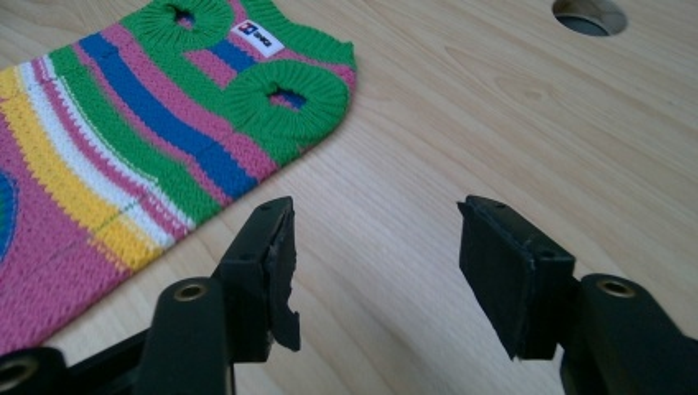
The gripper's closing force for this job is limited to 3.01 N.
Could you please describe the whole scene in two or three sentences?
A colourful striped knitted garment, with pink, green, blue, white and yellow bands and two green ribbed openings, lies on a pale wood-grain surface at the upper left. Two black gripper fingers reach in from the bottom of the view, with nothing held between them. A round hole can be seen in the surface at the upper right.

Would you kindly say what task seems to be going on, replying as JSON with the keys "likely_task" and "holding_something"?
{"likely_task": "handling a knitted garment lying on a table, possibly to pick it up or fold it", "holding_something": false}

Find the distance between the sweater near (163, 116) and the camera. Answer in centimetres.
19.1 centimeters

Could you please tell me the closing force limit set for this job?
The closing force limit for this job is 3.01 N.

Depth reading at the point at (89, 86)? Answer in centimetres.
20.1 centimeters

